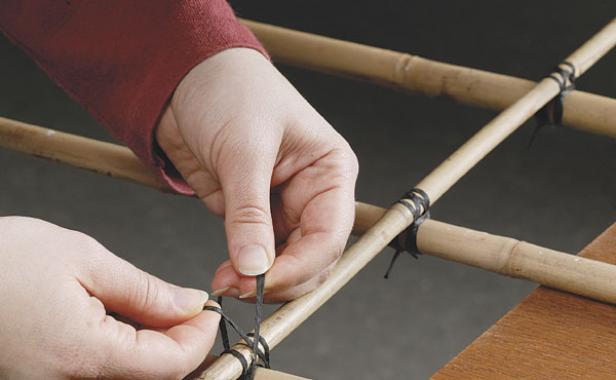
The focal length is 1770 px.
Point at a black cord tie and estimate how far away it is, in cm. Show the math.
Location: (410, 233)
Opposite edges: (388, 277), (422, 190)
Size in pixels = sqrt((422 - 388)^2 + (277 - 190)^2) = 93 px
Real size: about 4.2 cm
Distance = focal length * real size / size in pixels = 1770 * 4.2 / 93 = 79.9 cm
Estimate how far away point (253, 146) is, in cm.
74.1
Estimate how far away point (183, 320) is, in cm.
67.9
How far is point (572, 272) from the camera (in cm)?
74.3
